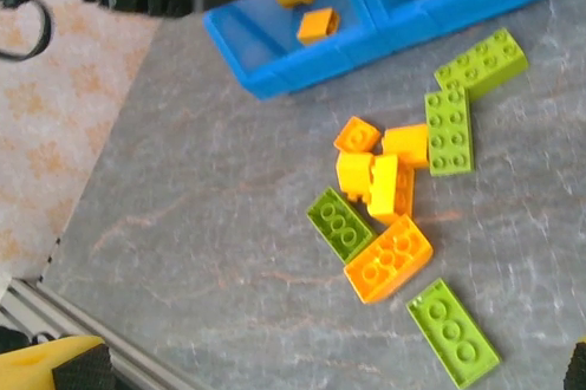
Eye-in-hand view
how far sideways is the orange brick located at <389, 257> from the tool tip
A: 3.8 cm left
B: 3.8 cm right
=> B: 3.8 cm right
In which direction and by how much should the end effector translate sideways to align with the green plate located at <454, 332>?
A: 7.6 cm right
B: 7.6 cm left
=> A: 7.6 cm right
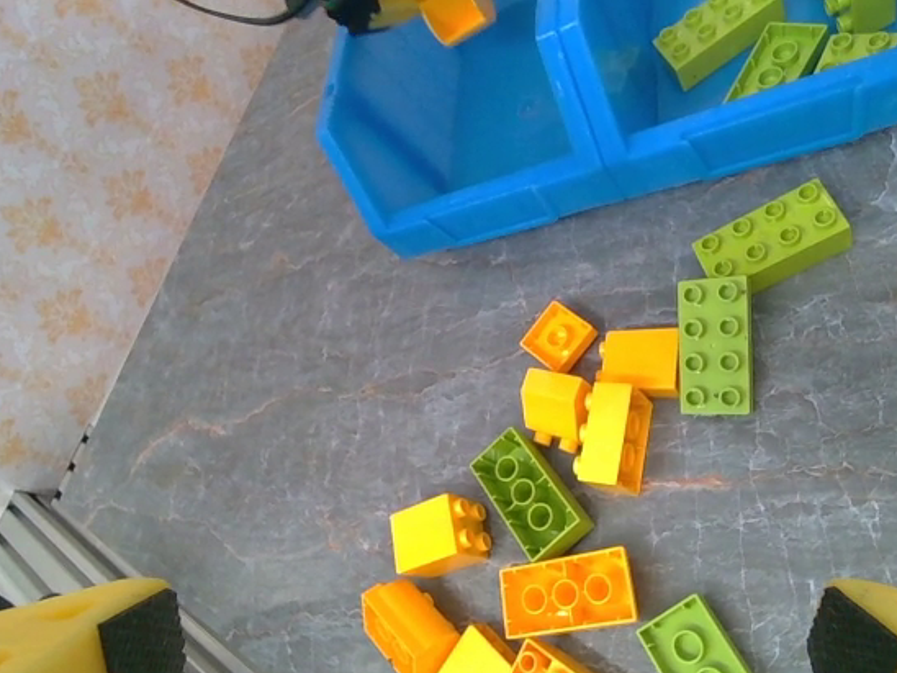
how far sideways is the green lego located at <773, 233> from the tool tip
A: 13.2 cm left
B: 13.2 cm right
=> B: 13.2 cm right
